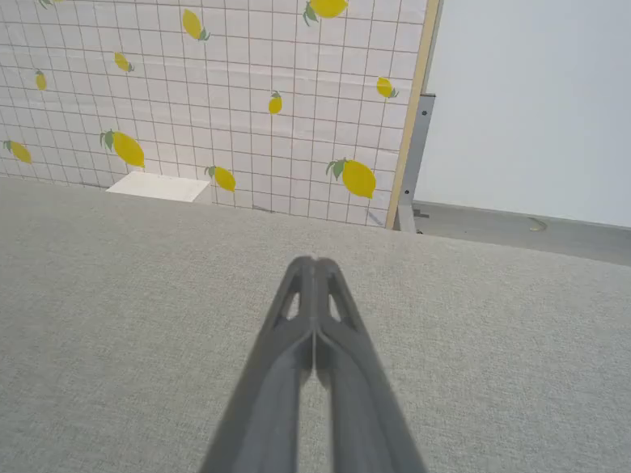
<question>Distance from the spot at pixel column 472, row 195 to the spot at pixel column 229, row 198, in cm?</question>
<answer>Somewhere around 66.5 cm.</answer>
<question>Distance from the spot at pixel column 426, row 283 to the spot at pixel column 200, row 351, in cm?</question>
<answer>Somewhere around 21.2 cm.</answer>
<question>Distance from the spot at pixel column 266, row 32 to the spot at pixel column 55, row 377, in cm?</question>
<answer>Somewhere around 76.2 cm.</answer>
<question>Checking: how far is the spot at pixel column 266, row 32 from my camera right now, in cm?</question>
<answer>It's about 81.2 cm away.</answer>
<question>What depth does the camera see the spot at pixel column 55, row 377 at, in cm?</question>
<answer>25.6 cm.</answer>
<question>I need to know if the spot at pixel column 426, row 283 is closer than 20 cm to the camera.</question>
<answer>No</answer>
